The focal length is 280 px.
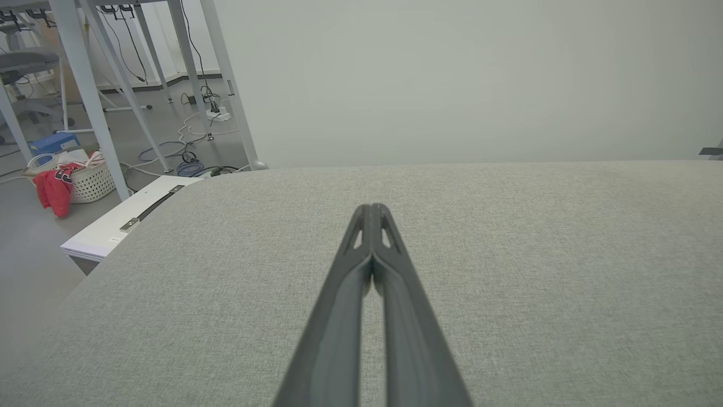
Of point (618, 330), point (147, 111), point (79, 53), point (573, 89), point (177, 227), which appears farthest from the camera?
point (147, 111)

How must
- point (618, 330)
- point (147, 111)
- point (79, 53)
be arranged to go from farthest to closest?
point (147, 111), point (79, 53), point (618, 330)

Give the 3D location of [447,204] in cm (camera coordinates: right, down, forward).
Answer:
(11.1, 1.4, 35.0)

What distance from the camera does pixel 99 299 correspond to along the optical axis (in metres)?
0.274

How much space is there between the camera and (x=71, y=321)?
255 mm

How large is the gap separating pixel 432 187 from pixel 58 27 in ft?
3.359

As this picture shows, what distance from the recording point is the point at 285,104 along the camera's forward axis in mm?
643

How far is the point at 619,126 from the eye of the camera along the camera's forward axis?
60.1 centimetres

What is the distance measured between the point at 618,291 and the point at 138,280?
0.474 metres

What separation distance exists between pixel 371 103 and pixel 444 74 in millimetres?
164

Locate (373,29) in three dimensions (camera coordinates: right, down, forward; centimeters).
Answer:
(2.5, -32.3, 53.4)

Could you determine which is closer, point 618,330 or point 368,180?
point 618,330

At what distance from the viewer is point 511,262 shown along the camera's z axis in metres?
0.270

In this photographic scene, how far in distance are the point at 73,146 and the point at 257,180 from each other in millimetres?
1321

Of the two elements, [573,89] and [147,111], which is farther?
[147,111]

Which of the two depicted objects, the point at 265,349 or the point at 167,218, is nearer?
the point at 265,349

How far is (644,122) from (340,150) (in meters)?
0.702

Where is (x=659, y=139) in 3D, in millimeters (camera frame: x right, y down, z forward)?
(702, -127, 611)

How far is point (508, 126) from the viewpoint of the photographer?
624 mm

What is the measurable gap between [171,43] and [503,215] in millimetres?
3178

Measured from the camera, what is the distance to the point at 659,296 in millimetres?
230

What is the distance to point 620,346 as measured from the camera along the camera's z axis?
0.660 ft

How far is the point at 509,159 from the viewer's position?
67.1cm
